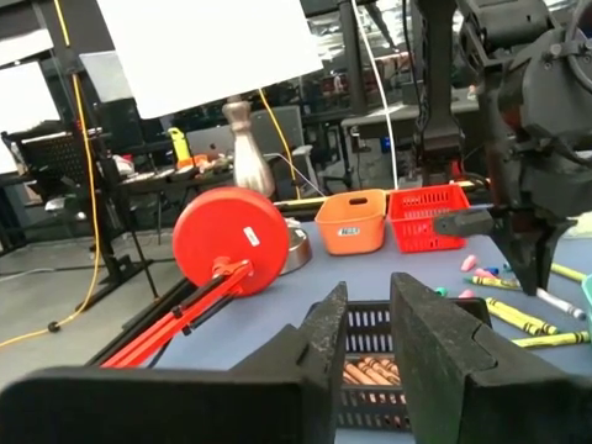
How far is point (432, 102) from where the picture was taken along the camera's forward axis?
0.64 m

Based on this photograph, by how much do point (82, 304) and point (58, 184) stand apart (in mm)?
857

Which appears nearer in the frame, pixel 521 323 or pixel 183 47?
pixel 521 323

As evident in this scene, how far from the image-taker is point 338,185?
348.9 cm

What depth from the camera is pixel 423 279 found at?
486 millimetres

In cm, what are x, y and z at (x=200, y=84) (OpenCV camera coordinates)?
(-11.5, -16.8, 49.7)

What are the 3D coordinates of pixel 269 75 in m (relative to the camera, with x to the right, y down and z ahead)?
(-0.032, -0.182, 0.502)

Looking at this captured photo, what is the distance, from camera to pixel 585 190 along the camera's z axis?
0.30 metres

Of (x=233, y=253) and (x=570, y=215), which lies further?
(x=233, y=253)

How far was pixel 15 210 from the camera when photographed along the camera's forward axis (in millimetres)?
3860

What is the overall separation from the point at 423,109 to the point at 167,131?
7.135ft

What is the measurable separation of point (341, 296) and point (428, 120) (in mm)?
627

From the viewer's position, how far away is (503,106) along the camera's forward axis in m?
0.32

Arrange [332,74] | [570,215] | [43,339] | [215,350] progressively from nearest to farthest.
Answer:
[570,215], [215,350], [43,339], [332,74]

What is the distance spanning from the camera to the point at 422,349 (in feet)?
0.24

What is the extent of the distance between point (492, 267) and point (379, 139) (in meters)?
0.71

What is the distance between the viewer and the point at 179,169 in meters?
2.19

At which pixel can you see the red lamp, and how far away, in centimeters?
[230,241], 50.7 centimeters
